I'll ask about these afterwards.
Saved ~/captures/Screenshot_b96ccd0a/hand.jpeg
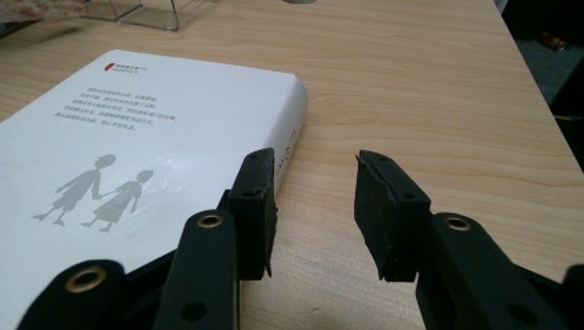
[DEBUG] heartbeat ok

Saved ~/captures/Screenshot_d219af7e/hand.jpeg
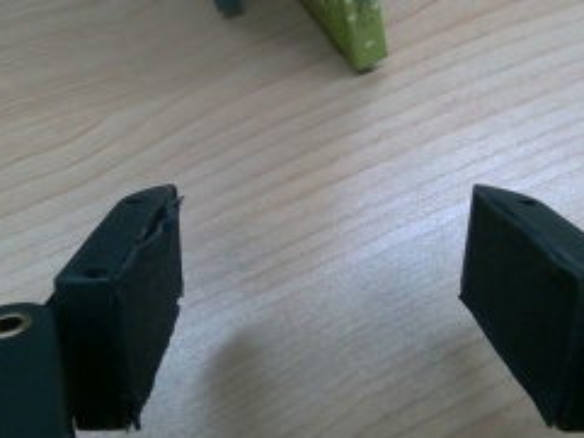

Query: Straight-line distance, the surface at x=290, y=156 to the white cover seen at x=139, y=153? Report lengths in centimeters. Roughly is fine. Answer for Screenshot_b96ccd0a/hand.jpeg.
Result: about 8 centimetres
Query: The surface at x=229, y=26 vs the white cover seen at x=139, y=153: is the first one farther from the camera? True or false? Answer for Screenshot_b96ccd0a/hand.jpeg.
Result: true
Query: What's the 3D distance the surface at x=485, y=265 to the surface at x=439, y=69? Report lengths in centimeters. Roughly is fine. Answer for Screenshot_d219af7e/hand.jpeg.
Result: about 9 centimetres
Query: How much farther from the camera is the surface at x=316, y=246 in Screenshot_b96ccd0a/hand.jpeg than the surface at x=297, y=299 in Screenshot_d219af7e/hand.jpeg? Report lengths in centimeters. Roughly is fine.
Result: 3 centimetres
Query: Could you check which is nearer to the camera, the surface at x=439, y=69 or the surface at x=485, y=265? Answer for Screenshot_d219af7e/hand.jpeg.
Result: the surface at x=485, y=265
